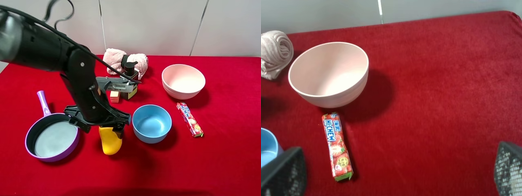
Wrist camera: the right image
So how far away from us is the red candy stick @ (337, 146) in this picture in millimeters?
Approx. 370 mm.
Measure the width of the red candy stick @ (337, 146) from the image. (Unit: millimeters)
Approx. 29 mm.
